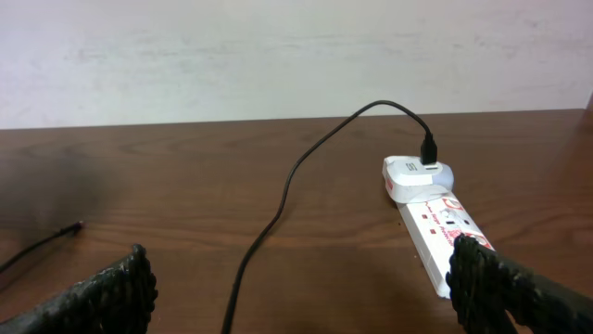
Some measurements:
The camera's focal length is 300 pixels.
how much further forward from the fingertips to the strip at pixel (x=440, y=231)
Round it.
17 cm
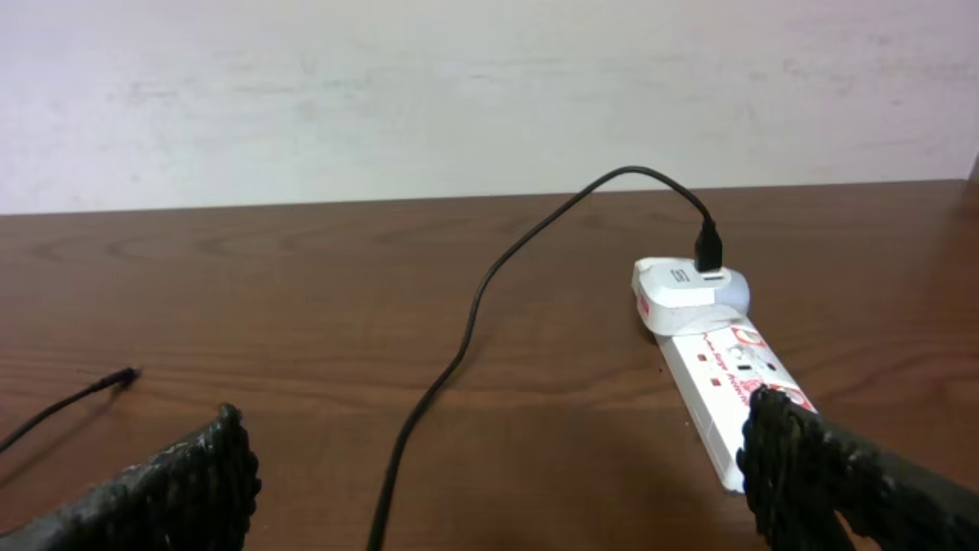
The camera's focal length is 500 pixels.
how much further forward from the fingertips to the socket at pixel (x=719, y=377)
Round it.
17 cm
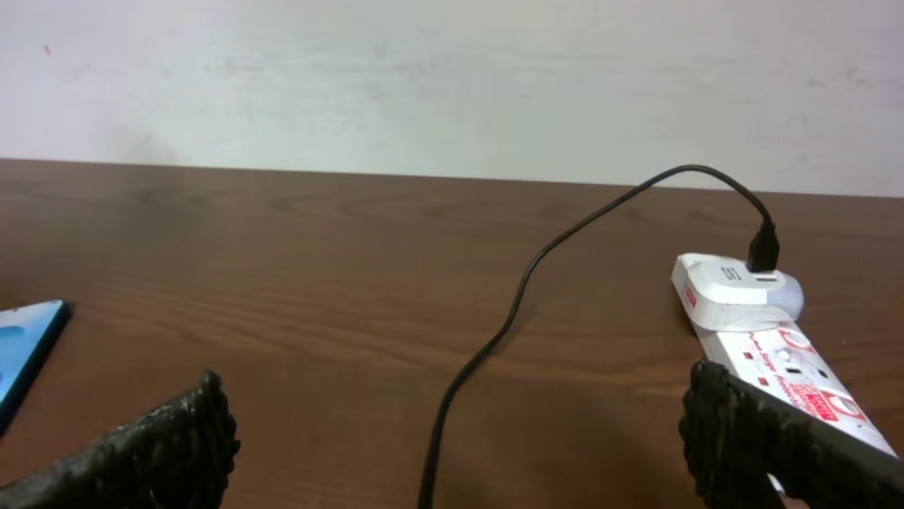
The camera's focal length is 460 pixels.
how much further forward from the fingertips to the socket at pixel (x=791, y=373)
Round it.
15 cm
